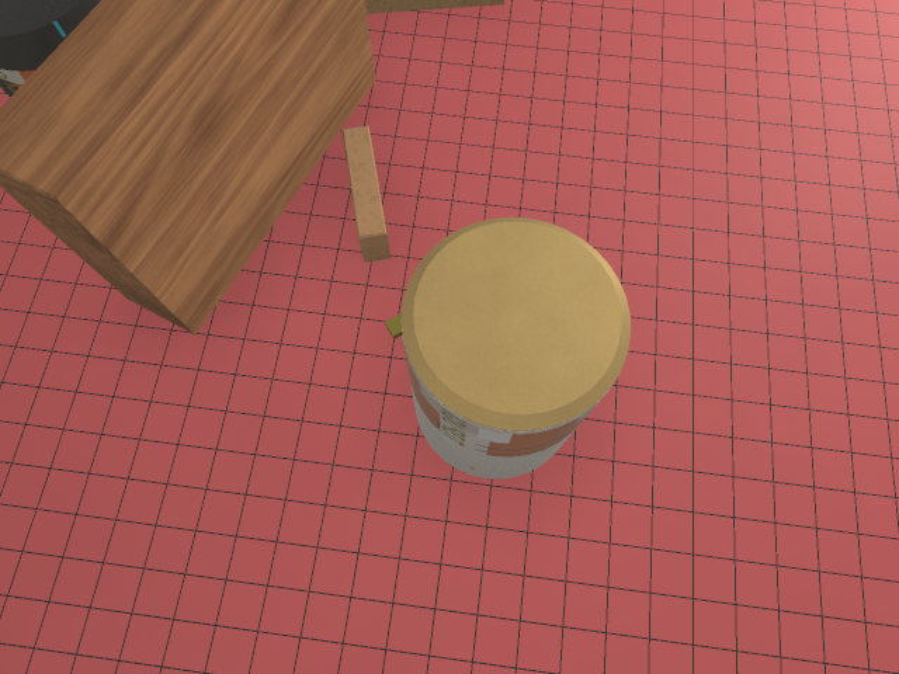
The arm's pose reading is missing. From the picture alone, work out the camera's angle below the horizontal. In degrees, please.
70°
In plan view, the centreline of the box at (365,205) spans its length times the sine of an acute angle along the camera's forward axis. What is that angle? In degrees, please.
80°
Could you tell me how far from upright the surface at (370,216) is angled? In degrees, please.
90°
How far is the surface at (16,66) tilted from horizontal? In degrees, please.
90°
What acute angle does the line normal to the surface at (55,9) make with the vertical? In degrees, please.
90°
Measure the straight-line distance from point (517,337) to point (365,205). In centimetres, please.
14 cm
